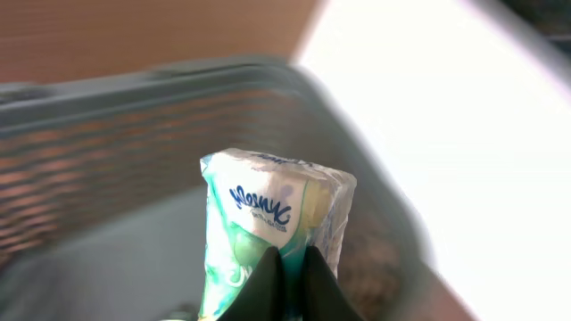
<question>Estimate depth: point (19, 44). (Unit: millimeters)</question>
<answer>~418 mm</answer>
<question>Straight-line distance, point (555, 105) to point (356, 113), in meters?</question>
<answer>~0.316 m</answer>
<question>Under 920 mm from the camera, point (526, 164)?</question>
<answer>Yes</answer>
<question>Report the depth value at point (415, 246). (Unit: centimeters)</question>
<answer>~28.4 cm</answer>
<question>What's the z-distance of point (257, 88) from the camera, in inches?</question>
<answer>~13.6 in</answer>
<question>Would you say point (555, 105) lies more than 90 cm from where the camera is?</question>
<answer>No</answer>
